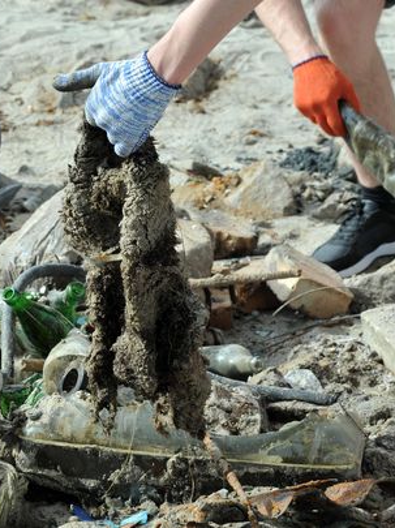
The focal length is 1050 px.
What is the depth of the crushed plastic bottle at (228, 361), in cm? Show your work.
Edge pixels: (204, 361), (262, 361)
True size ≈ 19.8 cm
Size in the image = 262 - 204 = 58 px
Depth = focal length * true size / size in the image = 1050 * 19.8 / 58 = 358.4 cm
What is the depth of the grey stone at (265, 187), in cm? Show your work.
Edge pixels: (224, 200), (296, 200)
True size ≈ 36.2 cm
Size in the image = 296 - 224 = 72 px
Depth = focal length * true size / size in the image = 1050 * 36.2 / 72 = 527.9 cm
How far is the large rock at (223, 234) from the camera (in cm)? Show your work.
Edge pixels: (187, 211), (256, 248)
True size ≈ 34.9 cm
Size in the image = sqrt((256 - 187)^2 + (248 - 211)^2) = 78 px
Depth = focal length * true size / size in the image = 1050 * 34.9 / 78 = 469.8 cm
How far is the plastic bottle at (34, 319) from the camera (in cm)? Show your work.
Edge pixels: (2, 294), (68, 333)
True size ≈ 25.9 cm
Size in the image = sqrt((68 - 2)^2 + (333 - 294)^2) = 77 px
Depth = focal length * true size / size in the image = 1050 * 25.9 / 77 = 353.2 cm
